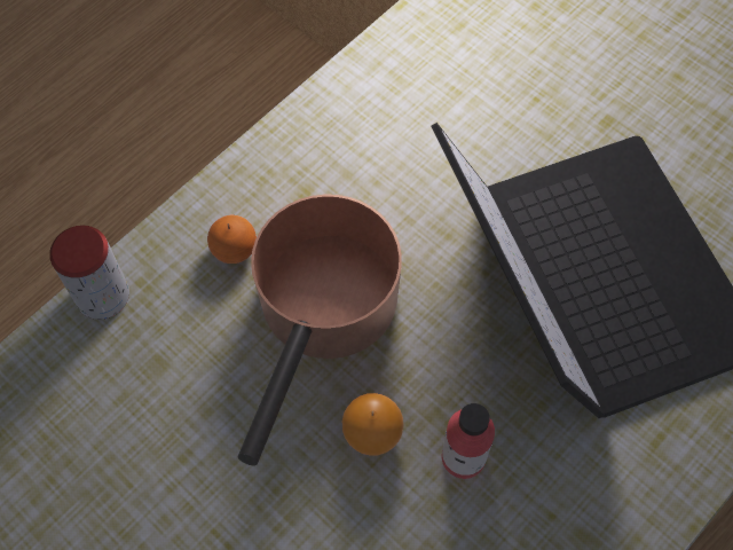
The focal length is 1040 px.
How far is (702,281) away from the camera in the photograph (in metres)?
1.252

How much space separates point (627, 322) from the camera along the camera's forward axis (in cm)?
122.8

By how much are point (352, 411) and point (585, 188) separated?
42.4cm

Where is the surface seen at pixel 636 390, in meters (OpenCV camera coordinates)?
(0.305, 0.130, 1.191)

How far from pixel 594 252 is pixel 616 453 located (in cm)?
24.5

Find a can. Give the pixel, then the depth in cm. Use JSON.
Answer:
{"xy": [89, 272], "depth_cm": 114.0}

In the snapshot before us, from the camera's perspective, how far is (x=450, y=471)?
1153 mm

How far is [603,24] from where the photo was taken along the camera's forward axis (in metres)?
1.440

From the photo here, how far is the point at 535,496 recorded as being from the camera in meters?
1.149

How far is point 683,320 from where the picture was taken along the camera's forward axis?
123.0 cm

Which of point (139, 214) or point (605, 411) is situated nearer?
point (605, 411)

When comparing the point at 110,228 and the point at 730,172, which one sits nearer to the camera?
the point at 730,172

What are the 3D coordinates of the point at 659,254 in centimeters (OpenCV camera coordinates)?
(35.2, -2.4, 126.8)

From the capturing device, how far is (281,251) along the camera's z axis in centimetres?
127.1

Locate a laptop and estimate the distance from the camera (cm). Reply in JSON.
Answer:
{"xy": [612, 275], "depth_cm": 125.6}

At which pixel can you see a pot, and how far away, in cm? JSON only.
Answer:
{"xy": [321, 285], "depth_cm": 126.0}

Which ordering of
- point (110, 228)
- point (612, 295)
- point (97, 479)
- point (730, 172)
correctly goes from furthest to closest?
point (110, 228) > point (730, 172) > point (612, 295) > point (97, 479)

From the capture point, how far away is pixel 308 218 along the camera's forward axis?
1.246 metres

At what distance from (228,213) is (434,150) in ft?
0.912

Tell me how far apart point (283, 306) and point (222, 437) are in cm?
17.4

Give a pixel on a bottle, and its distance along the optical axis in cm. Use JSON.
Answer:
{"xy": [467, 441], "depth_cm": 106.2}
